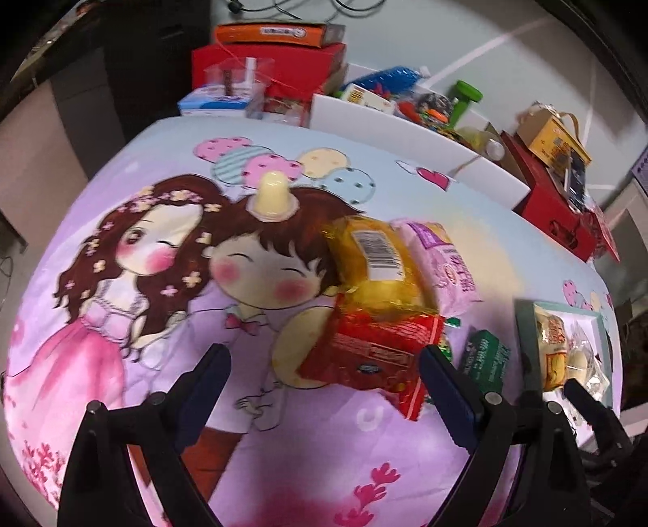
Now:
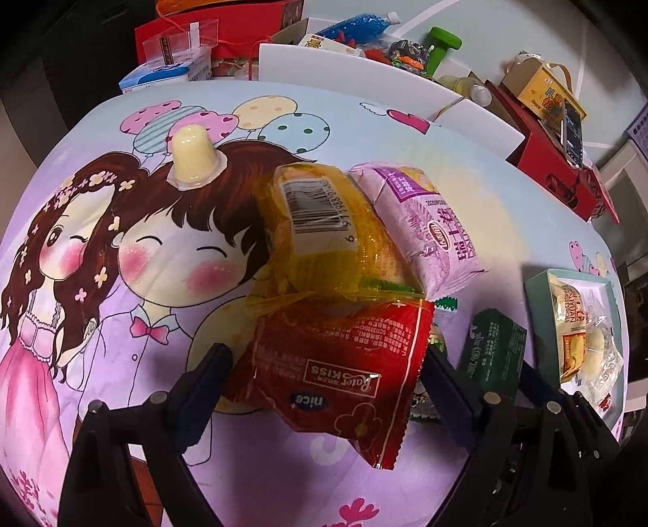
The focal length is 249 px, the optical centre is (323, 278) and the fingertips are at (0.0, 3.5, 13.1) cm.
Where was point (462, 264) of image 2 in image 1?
[465, 295]
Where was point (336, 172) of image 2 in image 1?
[386, 227]
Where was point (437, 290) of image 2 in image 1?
[447, 311]
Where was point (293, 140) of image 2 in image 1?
[347, 192]
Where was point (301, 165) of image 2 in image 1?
[363, 219]
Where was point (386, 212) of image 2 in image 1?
[415, 255]
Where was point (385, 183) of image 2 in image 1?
[416, 235]
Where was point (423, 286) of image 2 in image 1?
[437, 307]
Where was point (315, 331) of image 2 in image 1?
[374, 327]
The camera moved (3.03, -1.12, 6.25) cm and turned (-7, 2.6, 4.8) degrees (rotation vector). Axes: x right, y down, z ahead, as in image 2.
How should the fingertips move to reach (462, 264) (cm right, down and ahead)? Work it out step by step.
Same point in image 1: (465, 295)
Lens distortion: too large to triangulate
Depth ≈ 12.8 cm
Right of the camera ≈ 8.1 cm
Down from the camera ≈ -0.8 cm
From the fingertips = (right, down, depth) − fingertips = (8.1, -0.8, 12.8) − (0.0, 3.5, 13.1) = (8.1, -4.3, -0.3) cm
Between the fingers? no
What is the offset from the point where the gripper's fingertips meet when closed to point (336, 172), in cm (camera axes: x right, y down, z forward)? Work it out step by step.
Same point in image 1: (386, 227)
Lens distortion: too large to triangulate
Depth ≈ 12.2 cm
Right of the camera ≈ 0.7 cm
Down from the camera ≈ -5.5 cm
From the fingertips = (right, down, depth) − fingertips = (0.7, -5.5, 12.2) − (0.0, 3.5, 13.1) = (0.7, -9.0, -0.9) cm
Between the fingers? no
